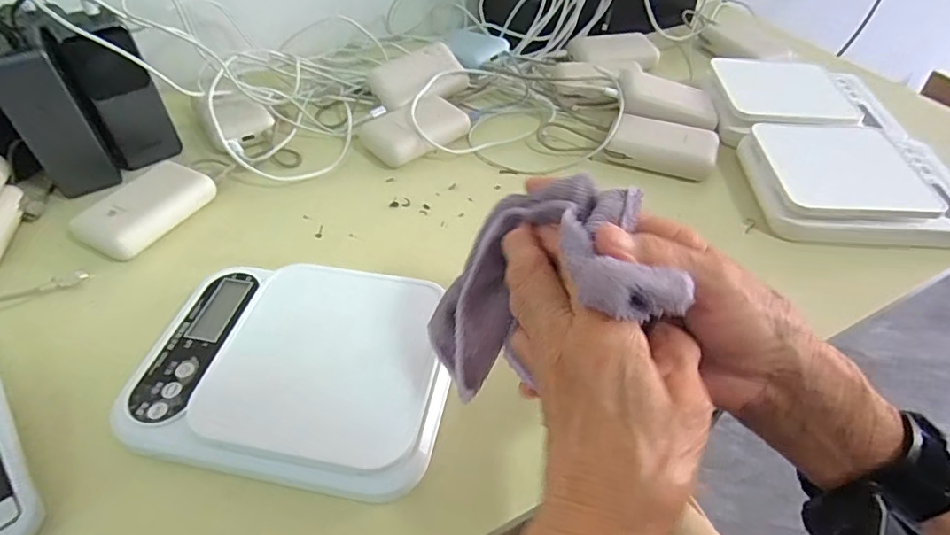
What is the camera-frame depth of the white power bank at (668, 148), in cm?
51.5
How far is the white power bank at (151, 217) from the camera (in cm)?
44.8
